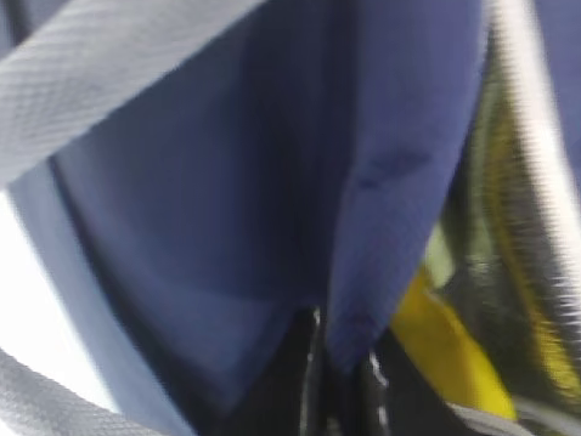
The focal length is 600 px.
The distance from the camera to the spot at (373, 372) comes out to 98 millimeters.
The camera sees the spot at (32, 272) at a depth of 278 millimeters.
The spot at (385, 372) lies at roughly 93 millimeters from the camera.
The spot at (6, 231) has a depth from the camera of 271 millimeters.
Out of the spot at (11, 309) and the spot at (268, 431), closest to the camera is the spot at (268, 431).
